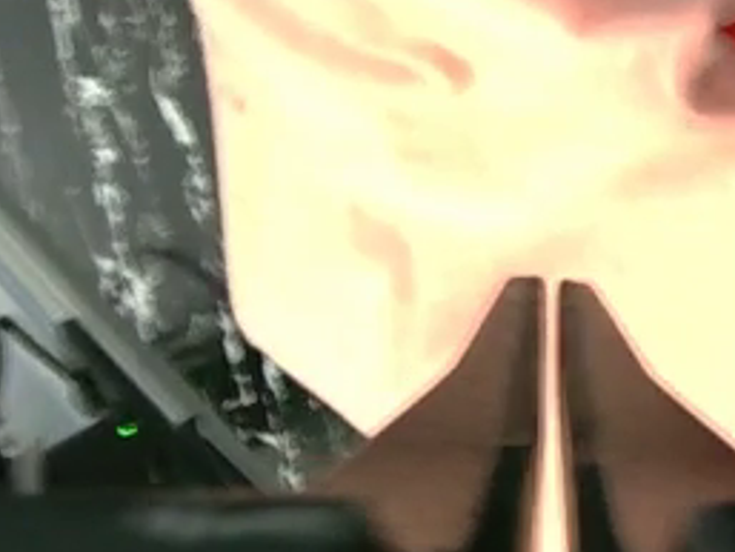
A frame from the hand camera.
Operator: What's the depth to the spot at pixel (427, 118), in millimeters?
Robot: The depth is 262 mm.
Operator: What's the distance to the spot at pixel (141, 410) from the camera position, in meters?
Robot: It's 0.669 m away.
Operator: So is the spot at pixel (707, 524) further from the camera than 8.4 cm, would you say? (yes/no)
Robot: no
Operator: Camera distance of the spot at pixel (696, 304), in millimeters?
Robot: About 206 mm from the camera.
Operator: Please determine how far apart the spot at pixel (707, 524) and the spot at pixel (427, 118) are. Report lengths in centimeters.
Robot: Somewhere around 23.1 cm.
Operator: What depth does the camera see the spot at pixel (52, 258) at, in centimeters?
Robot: The camera is 70.7 cm from the spot at pixel (52, 258).
